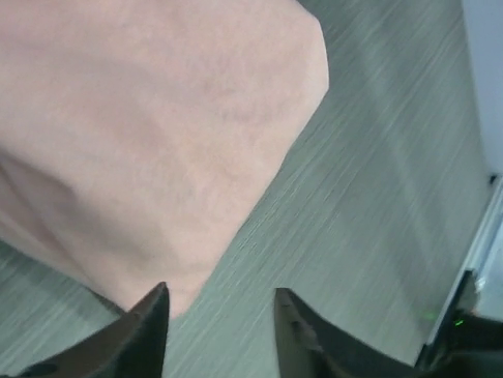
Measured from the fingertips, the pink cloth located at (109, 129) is 77 mm away.
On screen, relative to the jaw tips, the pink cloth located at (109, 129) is higher.
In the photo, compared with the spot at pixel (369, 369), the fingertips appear higher.
